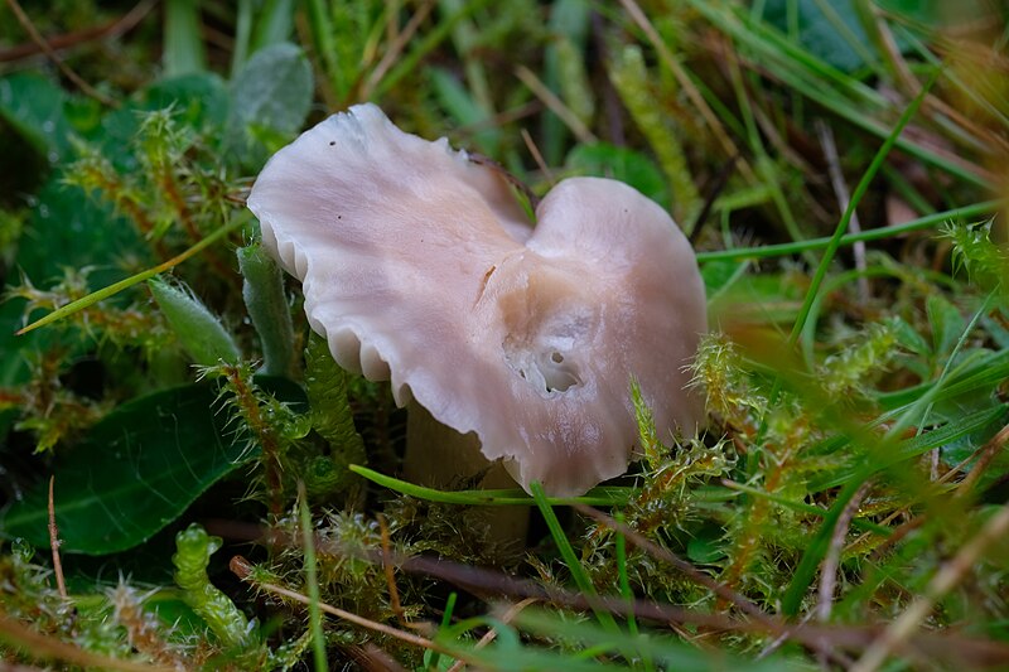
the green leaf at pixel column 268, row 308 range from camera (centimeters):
13
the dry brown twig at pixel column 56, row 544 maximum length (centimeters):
1
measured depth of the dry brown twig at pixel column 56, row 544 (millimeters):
120
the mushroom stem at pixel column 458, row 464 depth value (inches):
5
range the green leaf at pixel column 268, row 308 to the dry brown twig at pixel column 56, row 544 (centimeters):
3
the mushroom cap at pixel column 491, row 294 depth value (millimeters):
118
